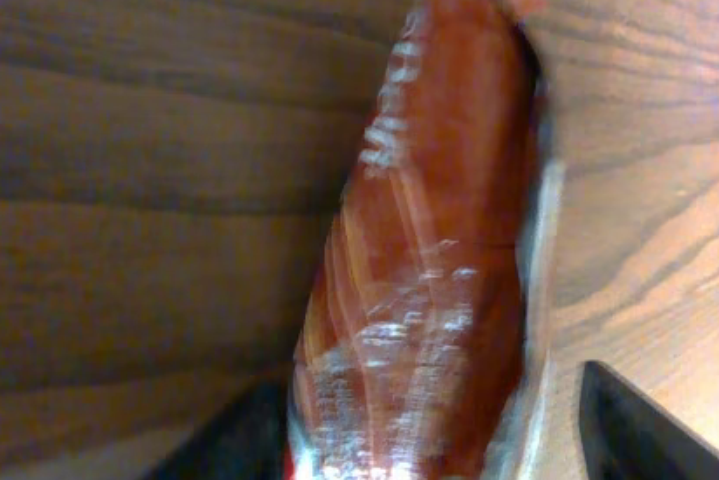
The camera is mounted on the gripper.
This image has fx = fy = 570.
how should the end effector move to reach the red packet at x=417, y=250, relative to itself 1mm to the right, 31mm up and 3mm forward
